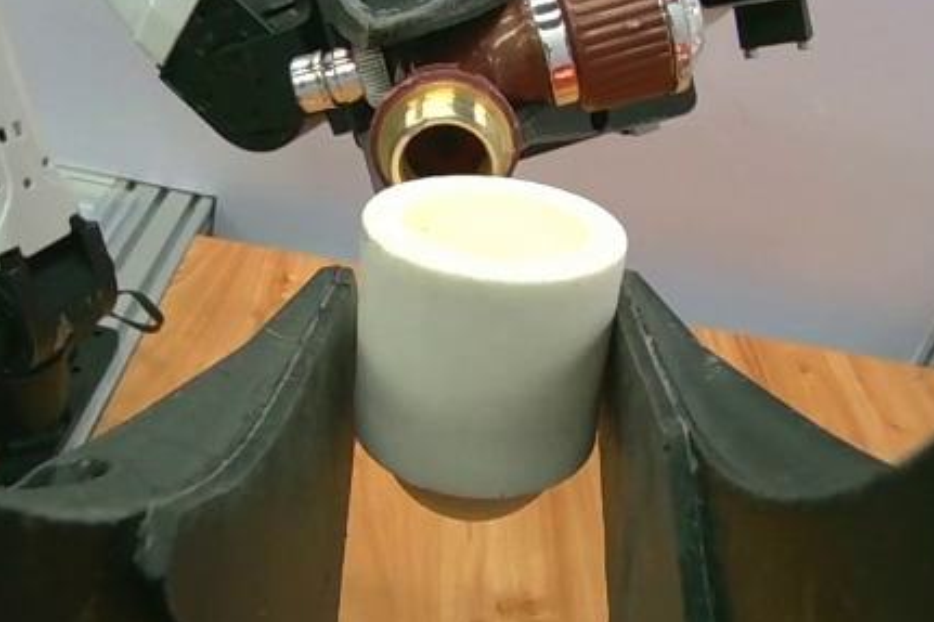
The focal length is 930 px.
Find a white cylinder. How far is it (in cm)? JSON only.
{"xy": [434, 343], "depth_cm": 10.7}
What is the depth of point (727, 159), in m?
0.83
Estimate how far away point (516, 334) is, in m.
0.10
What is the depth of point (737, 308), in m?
0.90
